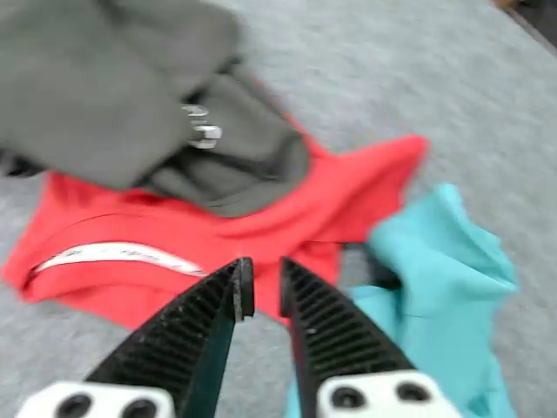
1. distance camera the red shirt located at (262, 219)
In centimeters, please.
25.4 cm
2. From the camera, how far is the grey shirt located at (157, 114) in centimeters?
22.4 cm
3. Range to the surface at (373, 233) in centimeters?
25.8 cm
4. how much deeper in the frame is the surface at (361, 136) than the surface at (31, 286)
In centimeters, please.
4.1 cm
5. Tell me the distance from the camera to the surface at (452, 174). In centimeters, please.
29.2 cm
6. Order the surface at (520, 326) and the surface at (204, 369) by distance to the camera: which is closest?
The surface at (204, 369)
7. What distance separates the surface at (164, 197) from the camera in centimeters?
25.3 cm
